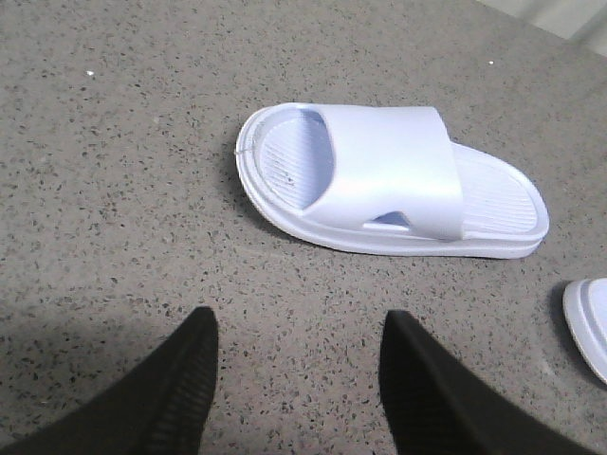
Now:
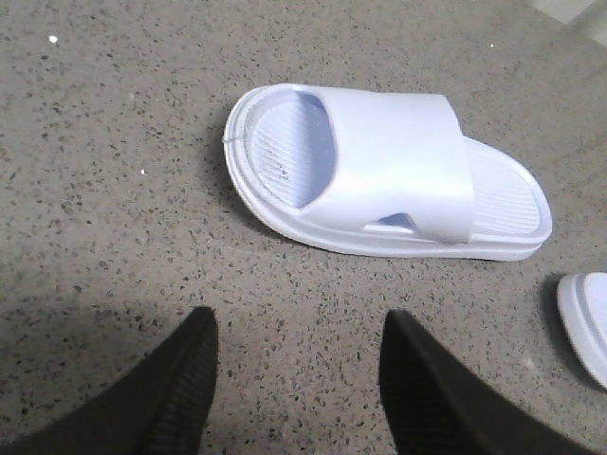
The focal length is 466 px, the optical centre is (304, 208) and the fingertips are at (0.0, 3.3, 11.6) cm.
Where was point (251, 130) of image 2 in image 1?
[259, 143]
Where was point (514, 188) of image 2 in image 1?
[511, 191]
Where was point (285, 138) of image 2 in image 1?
[291, 150]
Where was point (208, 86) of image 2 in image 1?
[222, 109]
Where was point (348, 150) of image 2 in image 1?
[345, 157]
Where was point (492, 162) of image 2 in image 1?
[489, 168]
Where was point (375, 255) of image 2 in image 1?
[377, 253]
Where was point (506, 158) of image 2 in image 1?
[502, 164]
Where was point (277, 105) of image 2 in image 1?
[283, 122]
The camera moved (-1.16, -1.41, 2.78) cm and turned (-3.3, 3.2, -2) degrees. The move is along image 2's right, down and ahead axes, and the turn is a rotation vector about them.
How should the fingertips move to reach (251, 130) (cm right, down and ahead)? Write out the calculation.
In image 1: (259, 143)
Lens distortion: small
With the camera's turn undone = (259, 143) rotated by (3.3, -3.2, 2) degrees = (235, 113)
Disparity in y = 113 - 130 = -17 px
Pixels from centre = 113 - 208 = -95 px
Depth = (focal length × move down - pixels from centre × move ahead) / disparity = (466 × (-1.41) - (-95) × 2.78) / (-17) = (-657.06 - (-264.1)) / (-17) = -392.96 / (-17) = 23.1 cm
Right of the camera = (x - centre x) × depth / focal length = (251 - 304) × 23.1 / 466 = -2.6 cm
Down from the camera = (y - centre y) × depth / focal length = (130 - 208) × 23.1 / 466 = -3.9 cm
Offset = (right, down, depth) - fingertips = (-2.6, -3.9, 23.1) - (0.0, 3.3, 11.6) = (-2.6, -7.2, 11.5) cm
Would the fingertips close on that exact spot? no
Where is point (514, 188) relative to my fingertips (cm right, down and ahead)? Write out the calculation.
In image 1: (511, 191)
Lens distortion: small
With the camera's turn undone = (511, 191) rotated by (3.3, -3.2, 2) degrees = (482, 171)
Disparity in x = 482 - 514 = -32 px
Pixels from centre = 482 - 304 = 178 px
Depth = (focal length × move right - pixels from centre × move ahead) / disparity = (466 × (-1.16) - 178 × 2.78) / (-32) = (-540.56 - 494.84) / (-32) = -1035.4 / (-32) = 32.4 cm
Right of the camera = (x - centre x) × depth / focal length = (514 - 304) × 32.4 / 466 = 14.6 cm
Down from the camera = (y - centre y) × depth / focal length = (188 - 208) × 32.4 / 466 = -1.4 cm
Offset = (right, down, depth) - fingertips = (14.6, -1.4, 32.4) - (0.0, 3.3, 11.6) = (14.6, -4.7, 20.8) cm
Would the fingertips close on that exact spot? no
